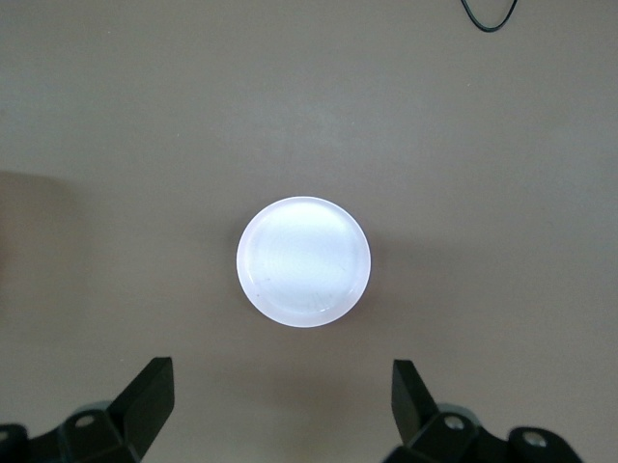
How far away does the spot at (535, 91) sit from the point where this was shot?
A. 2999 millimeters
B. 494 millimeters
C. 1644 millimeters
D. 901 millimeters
B
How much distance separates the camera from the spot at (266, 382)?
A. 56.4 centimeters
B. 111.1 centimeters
A
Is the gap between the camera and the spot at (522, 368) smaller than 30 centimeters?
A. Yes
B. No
B
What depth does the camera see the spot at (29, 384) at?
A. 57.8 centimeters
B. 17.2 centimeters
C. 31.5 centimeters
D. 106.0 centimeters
A
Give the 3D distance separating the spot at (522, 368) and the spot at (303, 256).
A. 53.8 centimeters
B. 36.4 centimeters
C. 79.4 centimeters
B
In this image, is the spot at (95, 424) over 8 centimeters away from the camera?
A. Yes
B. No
A
